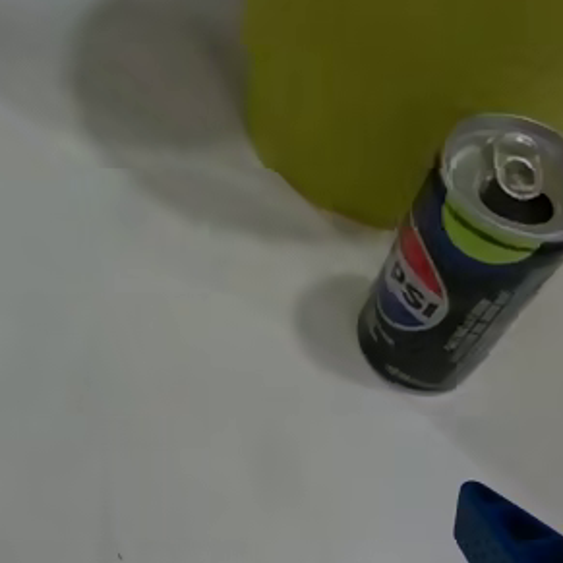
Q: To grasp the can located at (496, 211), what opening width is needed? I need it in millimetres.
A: 48 mm
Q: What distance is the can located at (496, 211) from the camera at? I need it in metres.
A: 0.23 m
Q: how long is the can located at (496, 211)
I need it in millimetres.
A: 109 mm
